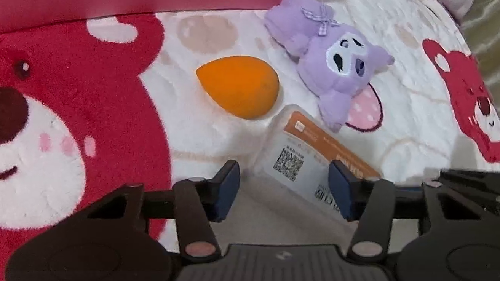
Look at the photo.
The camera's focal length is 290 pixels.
Measured against the purple plush at (339,62), does the orange sponge at (243,84) sit left or right in the frame?
A: right B: left
B: left
Is the orange sponge at (243,84) wider than what fits between fingers that open to 0.08 m?
A: Yes B: No
B: No
Could you work out how the orange label at (301,127) must move to reach the orange sponge at (243,84), in terms of the camera's left/right, up/down and forward/back?
A: 0.035 m left; 0.026 m down; 0.001 m back B: 0.035 m left; 0.026 m up; 0.001 m back C: 0.035 m right; 0.026 m down; 0.001 m back D: 0.035 m right; 0.026 m up; 0.001 m back
B: 0.035 m left; 0.026 m up; 0.001 m back
